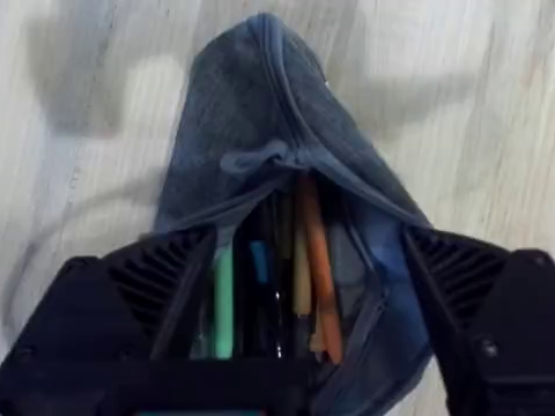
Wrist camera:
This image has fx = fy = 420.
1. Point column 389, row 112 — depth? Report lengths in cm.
Depth: 26.6 cm.
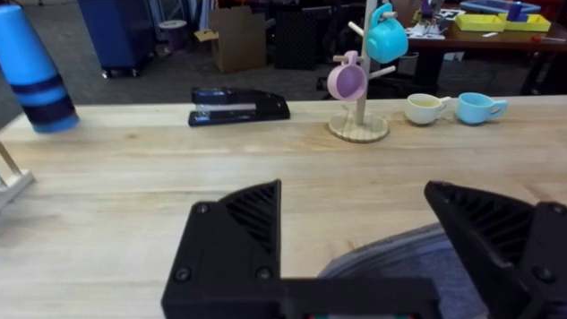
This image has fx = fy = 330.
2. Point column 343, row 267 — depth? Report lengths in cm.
Depth: 25.9 cm.
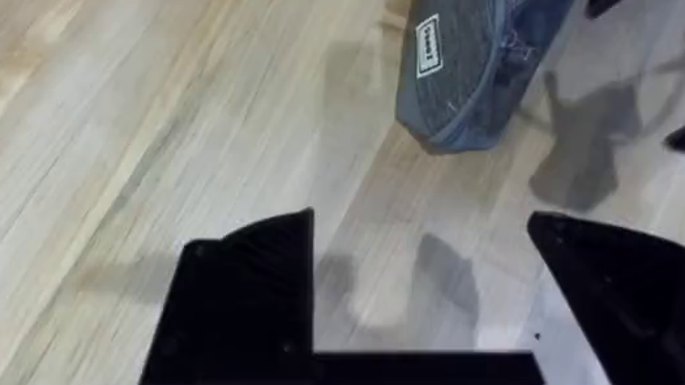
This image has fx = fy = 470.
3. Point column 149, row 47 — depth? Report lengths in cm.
Depth: 32.0 cm.
